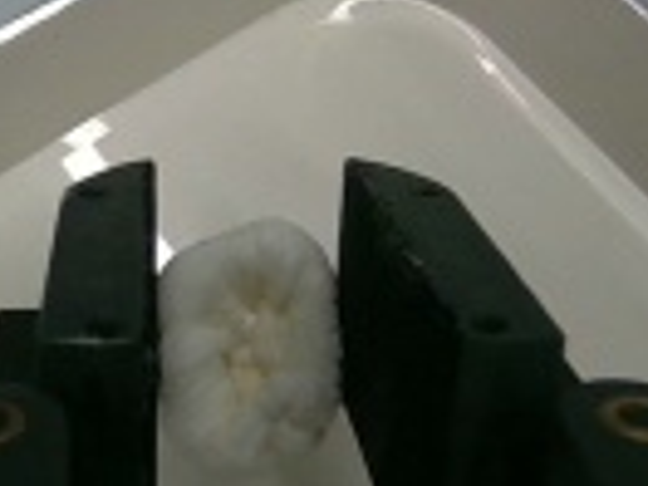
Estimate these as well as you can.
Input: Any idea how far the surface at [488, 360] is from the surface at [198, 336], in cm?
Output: 2.8 cm
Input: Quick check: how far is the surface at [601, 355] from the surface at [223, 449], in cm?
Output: 5.7 cm
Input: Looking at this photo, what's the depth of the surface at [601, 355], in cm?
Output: 13.1 cm
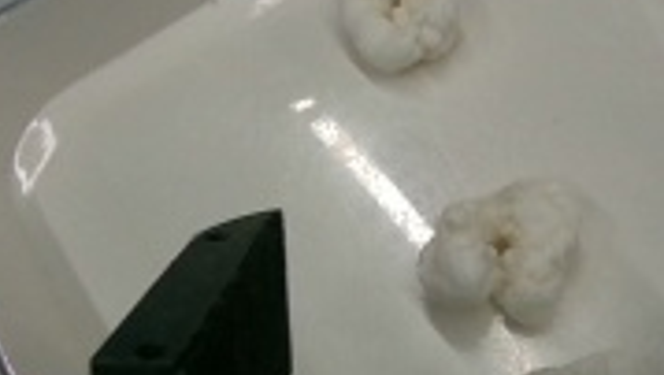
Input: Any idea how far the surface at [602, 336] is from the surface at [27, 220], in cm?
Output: 10.3 cm
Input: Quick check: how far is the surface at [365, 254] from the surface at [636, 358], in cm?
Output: 4.7 cm
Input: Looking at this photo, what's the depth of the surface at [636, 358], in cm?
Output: 11.5 cm
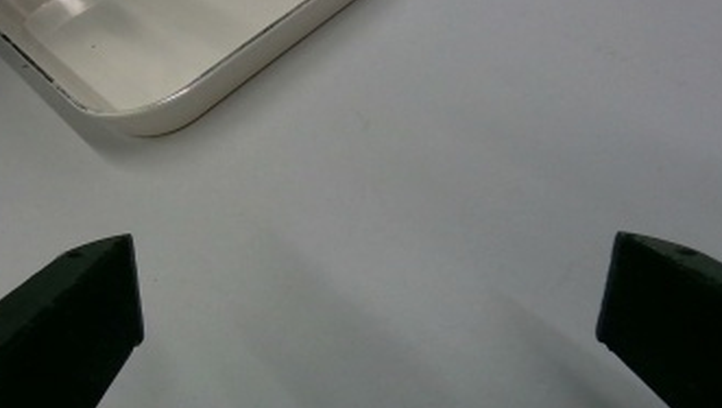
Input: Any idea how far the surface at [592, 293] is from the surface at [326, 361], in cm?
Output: 6.8 cm
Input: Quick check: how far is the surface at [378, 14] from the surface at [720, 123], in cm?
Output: 12.3 cm
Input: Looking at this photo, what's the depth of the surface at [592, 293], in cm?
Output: 12.2 cm
